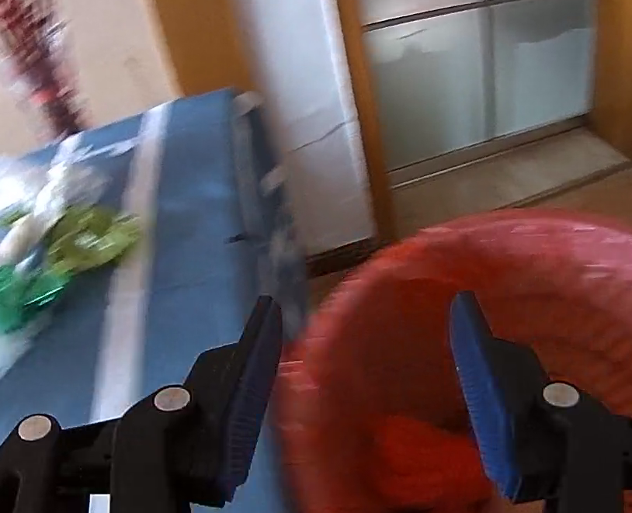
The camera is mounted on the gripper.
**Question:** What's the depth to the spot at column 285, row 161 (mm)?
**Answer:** 1123 millimetres

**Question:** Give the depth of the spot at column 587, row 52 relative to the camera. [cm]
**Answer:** 139.2 centimetres

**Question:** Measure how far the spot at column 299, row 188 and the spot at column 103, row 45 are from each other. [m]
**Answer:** 0.581 metres

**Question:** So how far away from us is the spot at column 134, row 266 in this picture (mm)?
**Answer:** 352 millimetres

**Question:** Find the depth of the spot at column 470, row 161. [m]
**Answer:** 1.591 metres

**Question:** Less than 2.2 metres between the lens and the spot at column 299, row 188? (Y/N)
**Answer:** Y

